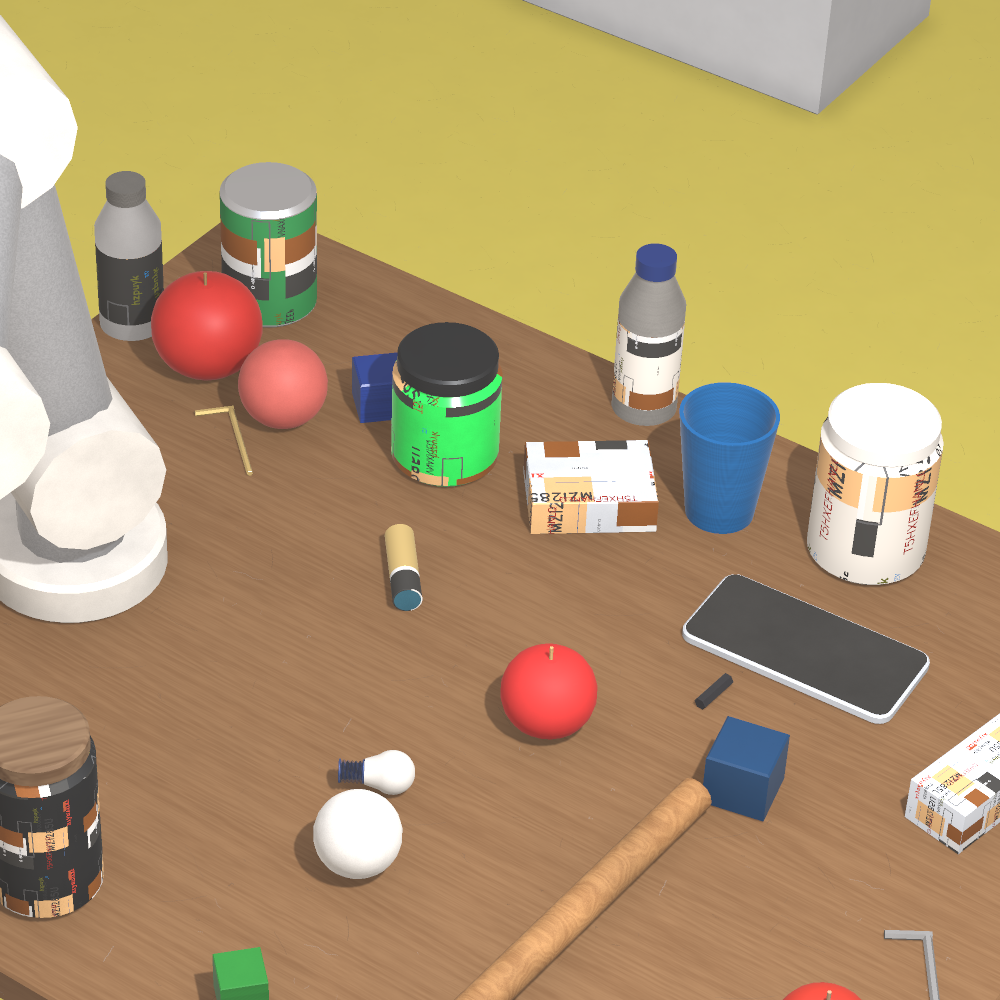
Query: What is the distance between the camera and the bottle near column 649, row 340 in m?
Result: 2.32 m.
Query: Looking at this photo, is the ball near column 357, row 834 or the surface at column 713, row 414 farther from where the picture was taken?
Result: The surface at column 713, row 414.
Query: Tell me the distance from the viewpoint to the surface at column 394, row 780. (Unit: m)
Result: 2.05 m.
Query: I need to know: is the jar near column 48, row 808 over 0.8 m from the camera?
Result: Yes.
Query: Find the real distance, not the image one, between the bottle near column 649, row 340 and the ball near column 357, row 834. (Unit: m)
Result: 0.52 m.
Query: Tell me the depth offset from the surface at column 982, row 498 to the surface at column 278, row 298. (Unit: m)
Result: -1.08 m.
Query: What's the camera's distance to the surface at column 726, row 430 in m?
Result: 2.28 m.
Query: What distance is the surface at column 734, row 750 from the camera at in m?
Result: 2.05 m.
